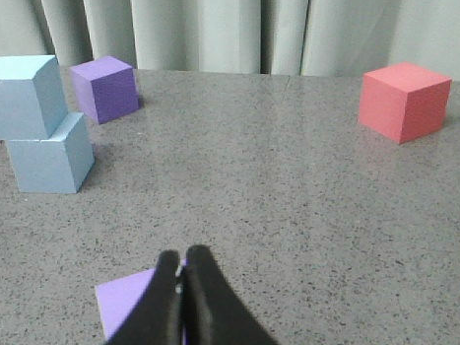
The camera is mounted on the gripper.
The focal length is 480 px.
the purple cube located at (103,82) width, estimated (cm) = 8
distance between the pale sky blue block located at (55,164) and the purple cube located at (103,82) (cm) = 16
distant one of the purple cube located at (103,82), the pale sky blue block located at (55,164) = purple cube
